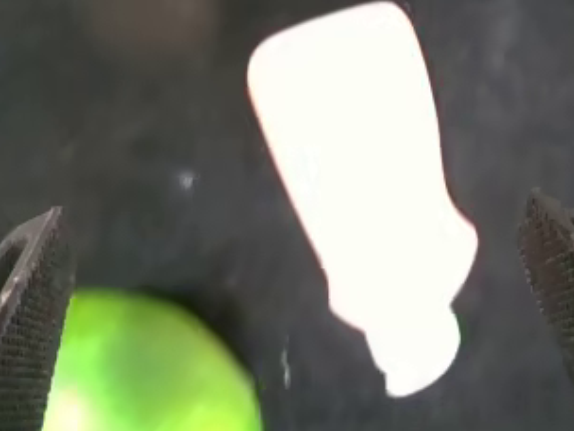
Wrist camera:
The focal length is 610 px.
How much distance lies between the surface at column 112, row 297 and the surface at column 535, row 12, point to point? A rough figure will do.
The segment joining the surface at column 112, row 297 and the surface at column 535, row 12 has a length of 7 in.
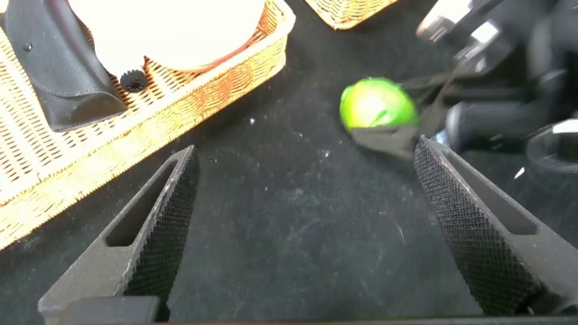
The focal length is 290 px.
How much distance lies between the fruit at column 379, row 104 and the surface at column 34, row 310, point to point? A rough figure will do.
The segment joining the fruit at column 379, row 104 and the surface at column 34, row 310 has a length of 14 in.
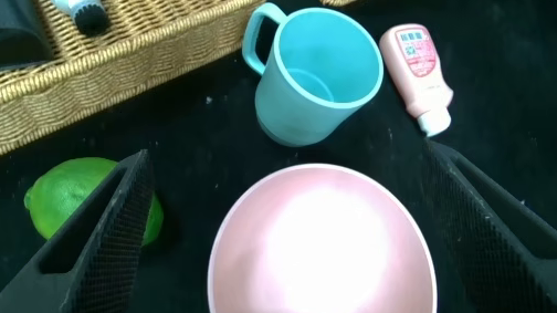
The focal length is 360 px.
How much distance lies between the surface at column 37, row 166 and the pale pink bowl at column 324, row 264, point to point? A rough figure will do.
The segment joining the surface at column 37, row 166 and the pale pink bowl at column 324, row 264 has a length of 9 in.
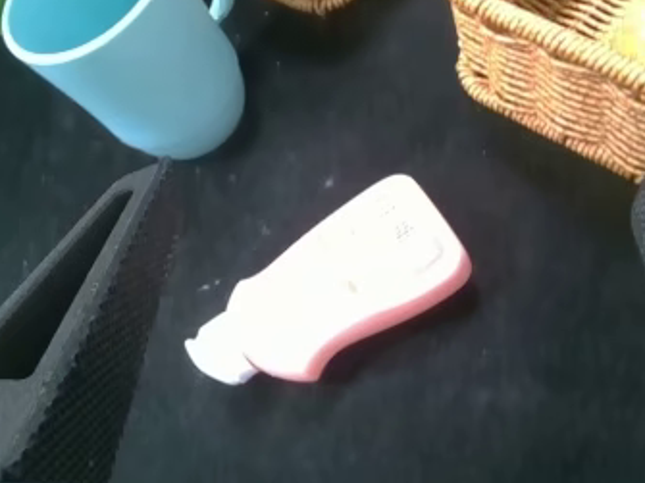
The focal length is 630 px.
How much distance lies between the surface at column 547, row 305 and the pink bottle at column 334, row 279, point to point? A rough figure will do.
The segment joining the surface at column 547, row 305 and the pink bottle at column 334, row 279 has a length of 3 in.
